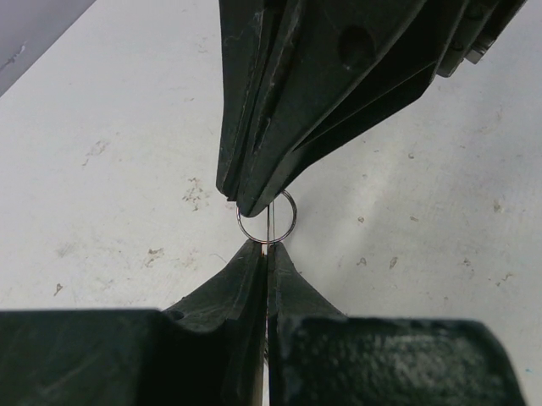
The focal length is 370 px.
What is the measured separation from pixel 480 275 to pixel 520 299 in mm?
29

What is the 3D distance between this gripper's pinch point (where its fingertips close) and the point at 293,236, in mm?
168

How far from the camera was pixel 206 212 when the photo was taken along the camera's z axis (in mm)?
346

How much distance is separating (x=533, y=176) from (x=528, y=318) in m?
0.120

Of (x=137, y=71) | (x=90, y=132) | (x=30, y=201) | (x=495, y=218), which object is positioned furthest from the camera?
(x=137, y=71)

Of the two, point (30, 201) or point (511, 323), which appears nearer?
point (511, 323)

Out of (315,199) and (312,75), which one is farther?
(315,199)

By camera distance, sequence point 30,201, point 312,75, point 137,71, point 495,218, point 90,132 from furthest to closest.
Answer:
point 137,71, point 90,132, point 30,201, point 495,218, point 312,75

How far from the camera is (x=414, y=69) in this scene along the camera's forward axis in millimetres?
105

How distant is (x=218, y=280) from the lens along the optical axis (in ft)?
0.327

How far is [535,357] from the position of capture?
23.8 centimetres

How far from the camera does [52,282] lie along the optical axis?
34.4 centimetres

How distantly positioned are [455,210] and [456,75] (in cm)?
15.3

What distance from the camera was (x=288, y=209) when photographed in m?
0.330

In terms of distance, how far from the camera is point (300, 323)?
0.106ft

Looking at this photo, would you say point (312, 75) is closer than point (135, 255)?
Yes

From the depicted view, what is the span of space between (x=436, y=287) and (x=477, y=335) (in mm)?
268

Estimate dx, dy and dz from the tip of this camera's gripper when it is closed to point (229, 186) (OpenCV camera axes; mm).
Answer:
(-13, -25, -17)

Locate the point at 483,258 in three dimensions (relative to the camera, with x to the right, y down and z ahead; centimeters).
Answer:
(16.3, 4.3, 27.5)

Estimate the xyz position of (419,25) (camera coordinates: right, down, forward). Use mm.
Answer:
(38, -46, 93)

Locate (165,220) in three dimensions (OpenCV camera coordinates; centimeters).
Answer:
(-10.0, 1.7, 35.2)

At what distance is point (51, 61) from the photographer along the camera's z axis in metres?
0.518

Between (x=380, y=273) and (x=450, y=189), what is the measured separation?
3.82 inches

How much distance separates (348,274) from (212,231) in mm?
127

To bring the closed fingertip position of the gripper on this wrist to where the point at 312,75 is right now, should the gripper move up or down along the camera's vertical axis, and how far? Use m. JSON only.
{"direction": "up", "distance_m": 0.048}

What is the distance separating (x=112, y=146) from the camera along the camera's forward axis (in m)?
0.413

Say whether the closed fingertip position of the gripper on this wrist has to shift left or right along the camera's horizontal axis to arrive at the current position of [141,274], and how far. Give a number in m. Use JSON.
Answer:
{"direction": "left", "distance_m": 0.114}
